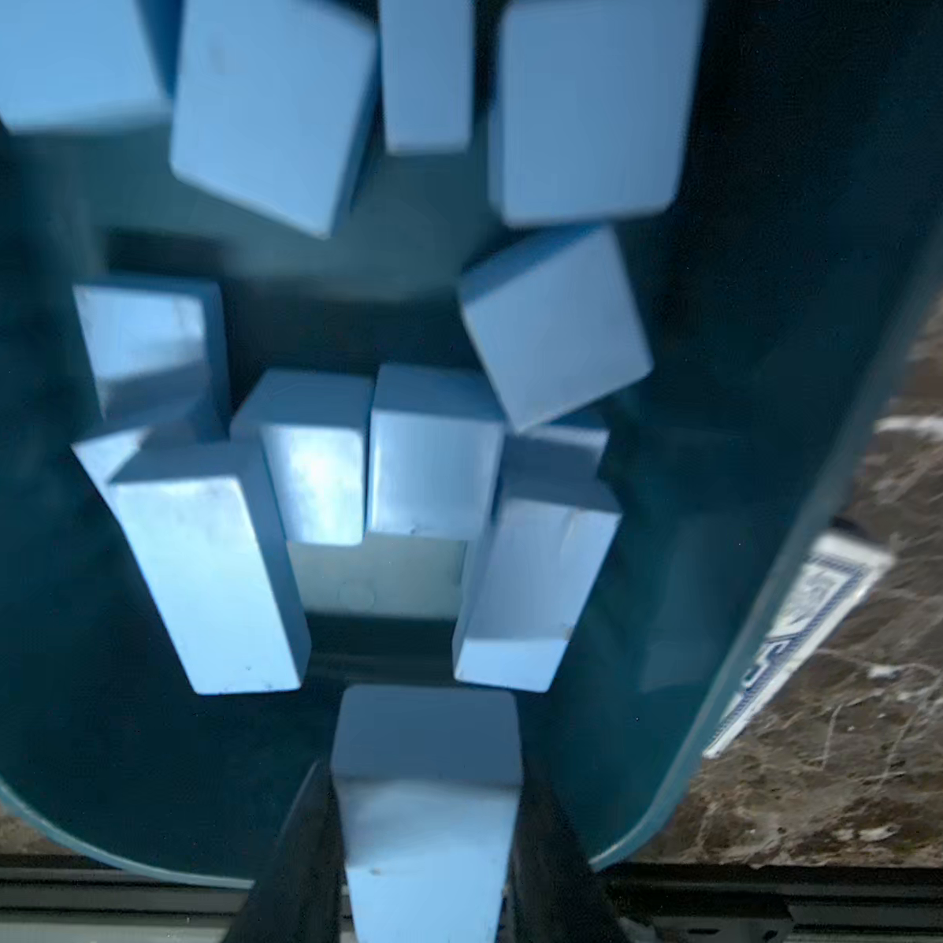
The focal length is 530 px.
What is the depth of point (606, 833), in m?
0.139
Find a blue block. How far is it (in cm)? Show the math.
Position in the image: (275, 104)
Endpoints: (175, 103), (370, 123)
Size in pixels = sqrt((370 - 175)^2 + (123 - 103)^2) = 196 px
Real size: about 3.2 cm
Depth = focal length * real size / size in pixels = 530 * 3.2 / 196 = 8.7 cm
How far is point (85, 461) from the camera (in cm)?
12.1
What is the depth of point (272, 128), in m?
0.090
